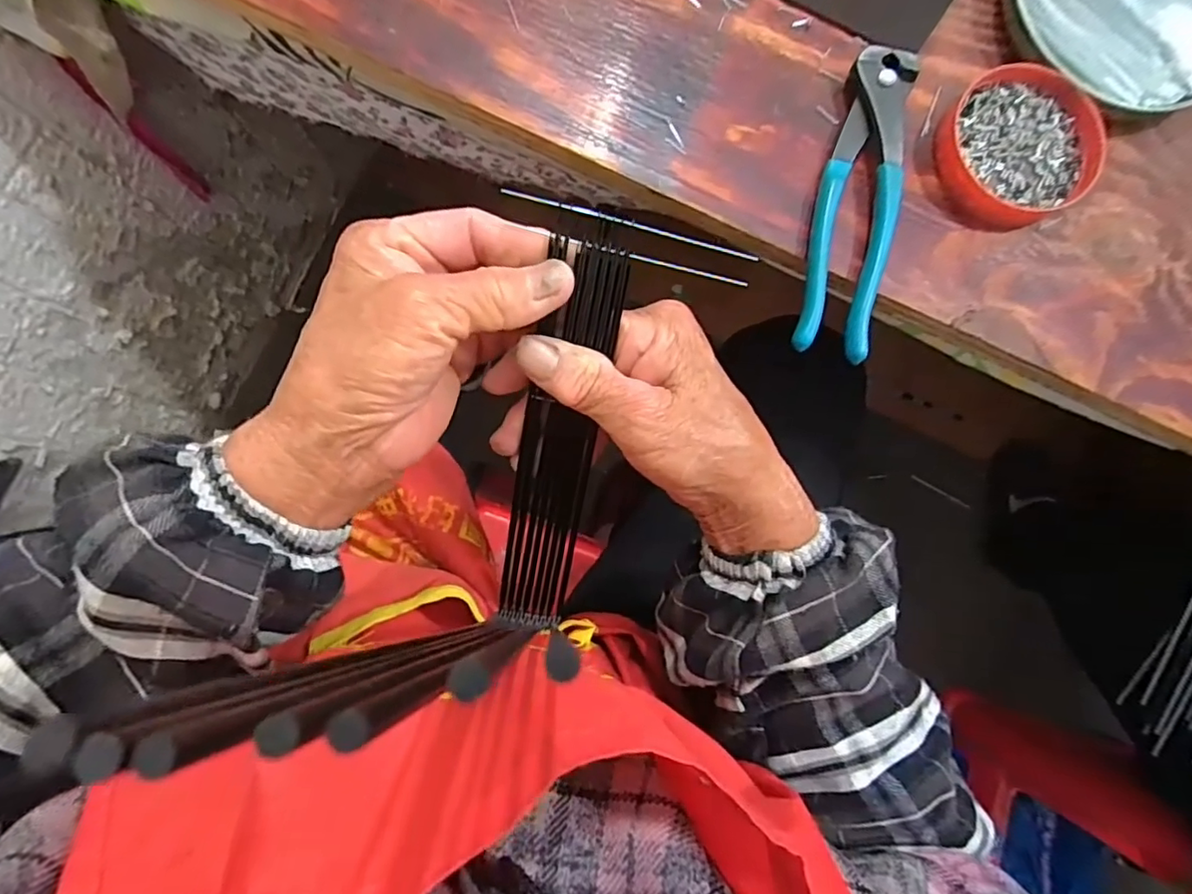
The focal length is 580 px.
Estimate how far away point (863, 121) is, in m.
0.294
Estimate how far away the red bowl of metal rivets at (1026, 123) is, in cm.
30.9
